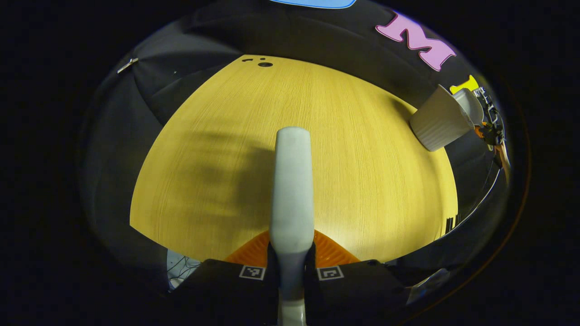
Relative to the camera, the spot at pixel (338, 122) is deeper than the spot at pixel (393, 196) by 7 cm.
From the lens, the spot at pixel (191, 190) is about 19 cm away.
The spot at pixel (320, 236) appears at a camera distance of 12 cm.
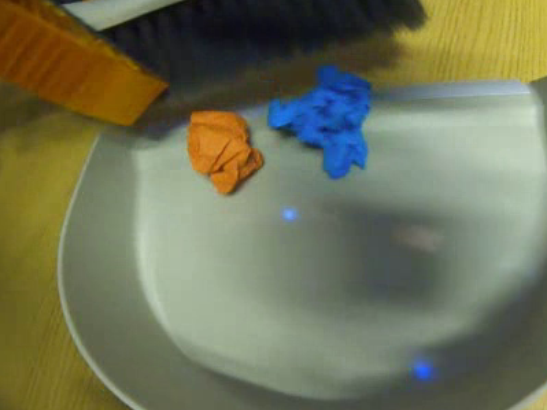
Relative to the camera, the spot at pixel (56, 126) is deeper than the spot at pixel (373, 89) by 7 cm.
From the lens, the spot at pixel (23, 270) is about 20 cm away.
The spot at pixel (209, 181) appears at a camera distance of 19 cm.
